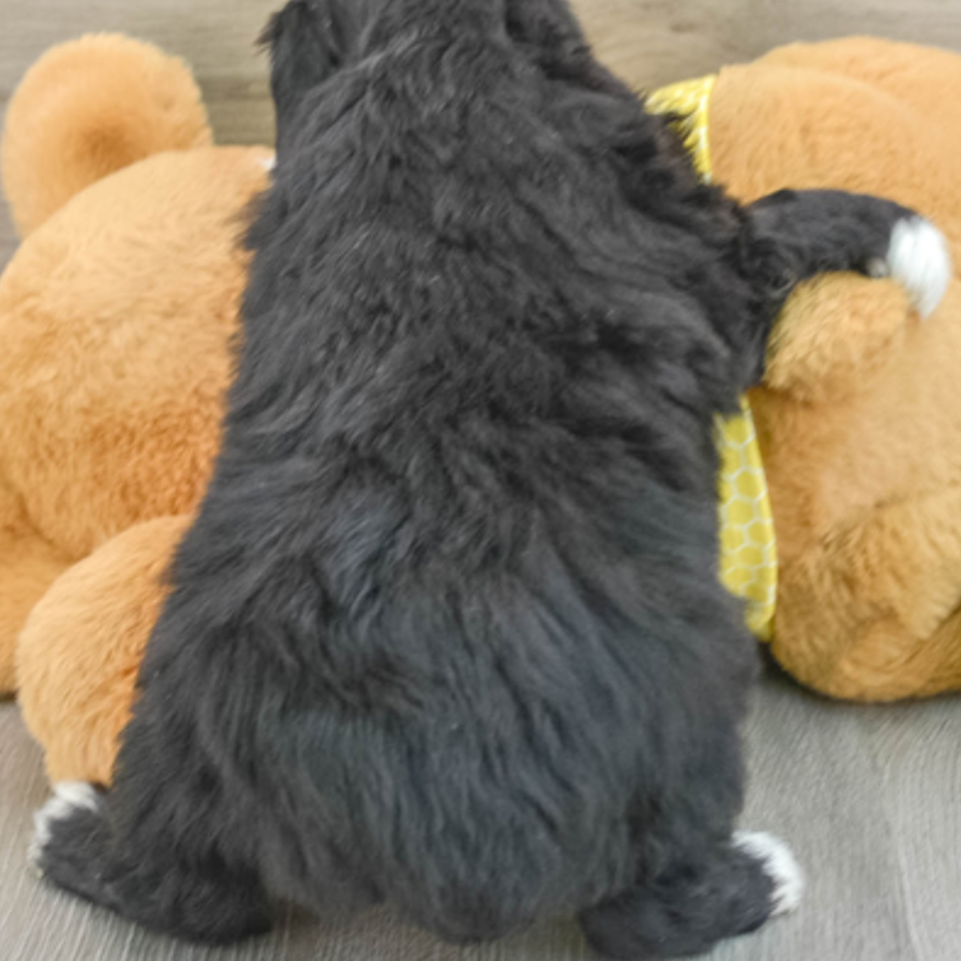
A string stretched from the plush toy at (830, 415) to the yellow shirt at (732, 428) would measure 4 cm.
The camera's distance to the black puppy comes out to 55 cm.
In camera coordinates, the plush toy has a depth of 66 cm.
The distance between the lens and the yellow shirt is 63 cm.
